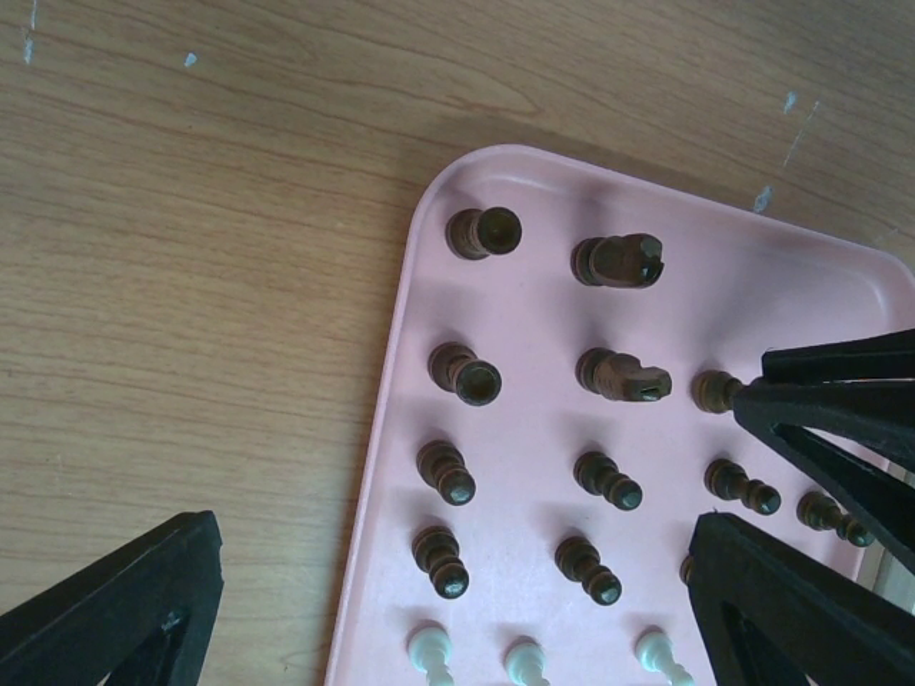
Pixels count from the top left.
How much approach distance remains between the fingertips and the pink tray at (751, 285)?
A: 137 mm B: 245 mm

A

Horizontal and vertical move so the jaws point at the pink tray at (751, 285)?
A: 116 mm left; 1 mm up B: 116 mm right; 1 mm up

B

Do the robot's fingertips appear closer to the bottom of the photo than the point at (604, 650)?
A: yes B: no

B

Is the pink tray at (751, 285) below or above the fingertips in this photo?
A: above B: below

A

